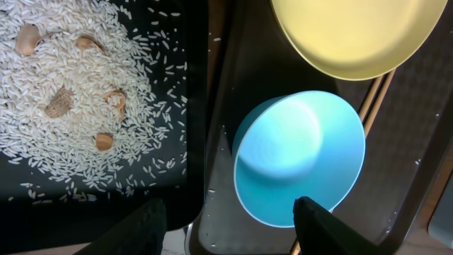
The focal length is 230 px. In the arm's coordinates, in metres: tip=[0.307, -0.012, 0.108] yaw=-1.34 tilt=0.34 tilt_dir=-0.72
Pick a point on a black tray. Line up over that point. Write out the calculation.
Black tray: pixel (57, 224)
Spot straight below the gripper: (193, 140)
Error right in the image ~ -0.106 m
Error up in the image ~ -0.059 m
Image right, in the arm's axes = (cos(yaw), sin(yaw)) = (cos(-1.34), sin(-1.34)) = (0.229, -0.973)
Image up, in the arm's axes = (-sin(yaw), cos(yaw)) = (0.973, 0.229)
Move = error right * image right + error up * image up = -0.106 * (0.229, -0.973) + (-0.059) * (0.973, 0.229) = (-0.082, 0.090) m
Target = tip + move = (0.307, -0.012) + (-0.082, 0.090) = (0.225, 0.078) m
Length of the move = sqrt((-0.082)**2 + 0.090**2) = 0.122 m
Lined up before the move (within 0.02 m)? 0.122 >= 0.02, so no
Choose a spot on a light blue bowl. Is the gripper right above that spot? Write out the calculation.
Light blue bowl: pixel (299, 142)
Spot straight below the gripper: (193, 140)
Error right in the image ~ 0.108 m
Error up in the image ~ -0.015 m
Image right, in the arm's axes = (cos(yaw), sin(yaw)) = (cos(-1.34), sin(-1.34)) = (0.229, -0.973)
Image up, in the arm's axes = (-sin(yaw), cos(yaw)) = (0.973, 0.229)
Move = error right * image right + error up * image up = 0.108 * (0.229, -0.973) + (-0.015) * (0.973, 0.229) = (0.010, -0.109) m
Target = tip + move = (0.307, -0.012) + (0.010, -0.109) = (0.317, -0.121) m
Length of the move = sqrt(0.010**2 + (-0.109)**2) = 0.109 m
Lined up (within 0.02 m)? 0.109 >= 0.02, so no
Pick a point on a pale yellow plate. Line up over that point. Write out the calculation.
Pale yellow plate: pixel (356, 37)
Spot straight below the gripper: (193, 140)
Error right in the image ~ 0.160 m
Error up in the image ~ 0.086 m
Image right, in the arm's axes = (cos(yaw), sin(yaw)) = (cos(-1.34), sin(-1.34)) = (0.229, -0.973)
Image up, in the arm's axes = (-sin(yaw), cos(yaw)) = (0.973, 0.229)
Move = error right * image right + error up * image up = 0.160 * (0.229, -0.973) + 0.086 * (0.973, 0.229) = (0.120, -0.136) m
Target = tip + move = (0.307, -0.012) + (0.120, -0.136) = (0.427, -0.148) m
Length of the move = sqrt(0.120**2 + (-0.136)**2) = 0.181 m
Lined up before the move (within 0.02 m)? 0.181 >= 0.02, so no
